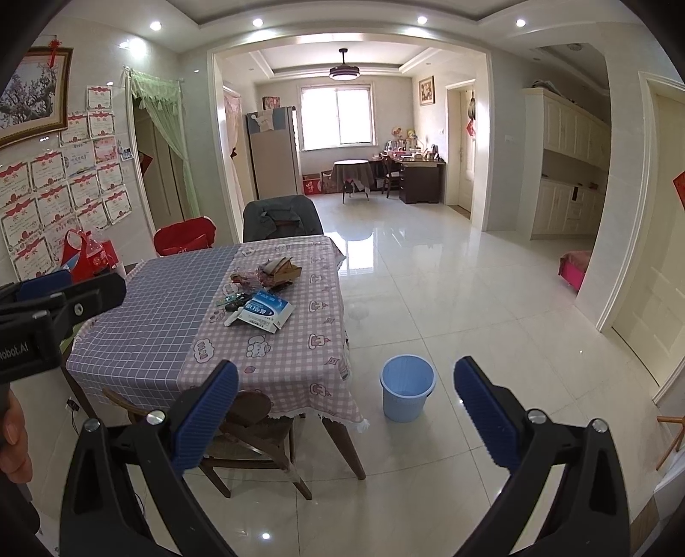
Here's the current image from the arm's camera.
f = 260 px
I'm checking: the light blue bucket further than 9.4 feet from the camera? no
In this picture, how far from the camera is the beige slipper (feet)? no beige slipper in this image
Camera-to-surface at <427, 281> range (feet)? 7.1 feet
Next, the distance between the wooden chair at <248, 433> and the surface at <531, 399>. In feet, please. 4.6 feet
